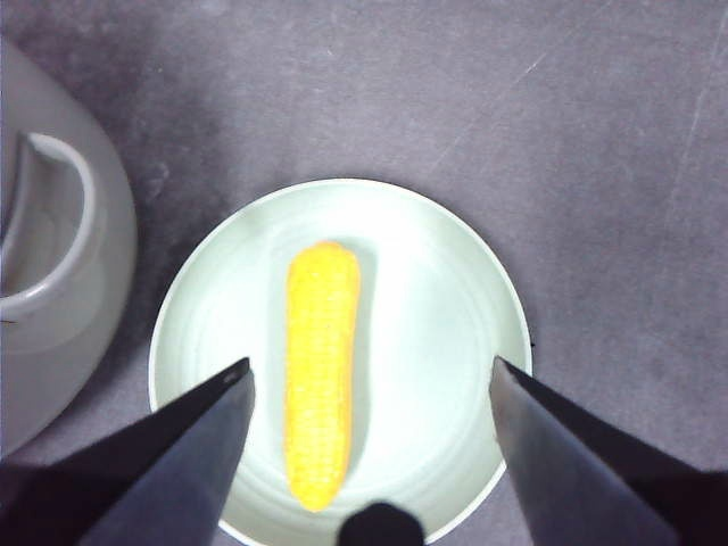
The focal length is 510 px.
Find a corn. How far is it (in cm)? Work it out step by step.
Position in the image: (320, 370)
Endpoints: (316, 511), (325, 243)
Span in pixels = √((325 − 316)² + (511 − 243)²) = 268 px
Actual span ≈ 13.5 cm
Distance from the camera = focal length × actual span ÷ span in pixels = 510 × 13.5 ÷ 268 = 25.7 cm
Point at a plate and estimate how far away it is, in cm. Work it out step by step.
Position in the image: (455, 296)
Endpoints: (149, 362), (531, 362)
Span in pixels = 531 − 149 = 382 px
Actual span ≈ 20.0 cm
Distance from the camera = focal length × actual span ÷ span in pixels = 510 × 20.0 ÷ 382 = 26.7 cm
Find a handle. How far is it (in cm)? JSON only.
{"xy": [46, 228], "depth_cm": 20.0}
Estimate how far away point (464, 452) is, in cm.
27.3
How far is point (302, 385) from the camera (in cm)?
25.4
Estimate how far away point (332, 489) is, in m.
0.251
